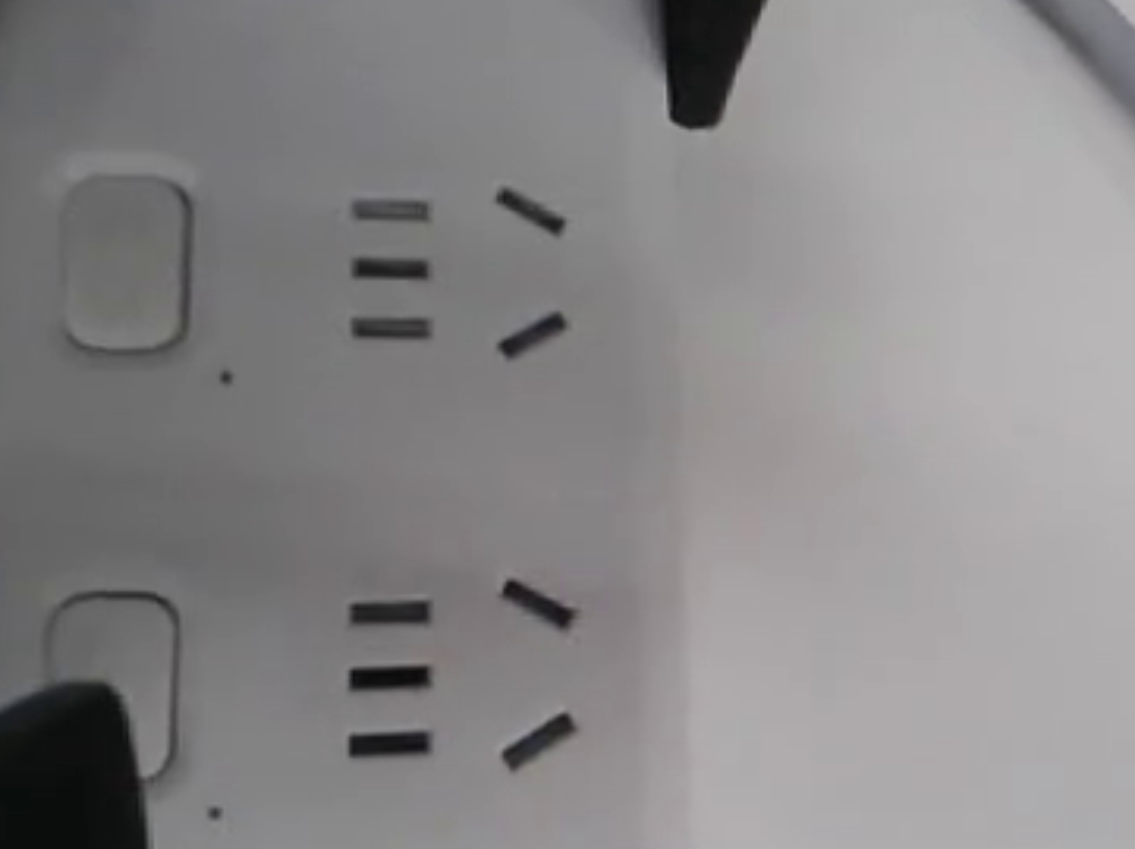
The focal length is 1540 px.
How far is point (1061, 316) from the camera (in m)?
0.212
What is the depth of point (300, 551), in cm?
15.5
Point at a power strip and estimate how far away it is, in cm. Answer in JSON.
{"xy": [309, 347], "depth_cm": 15.9}
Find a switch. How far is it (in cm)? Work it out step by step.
Location: (127, 227)
Edge pixels: (125, 177), (125, 353)
Apparent size = 353 - 177 = 176 px
Actual size ≈ 1.8 cm
Depth = focal length × actual size / apparent size = 1540 × 1.8 / 176 = 15.8 cm
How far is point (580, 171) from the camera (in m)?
0.170
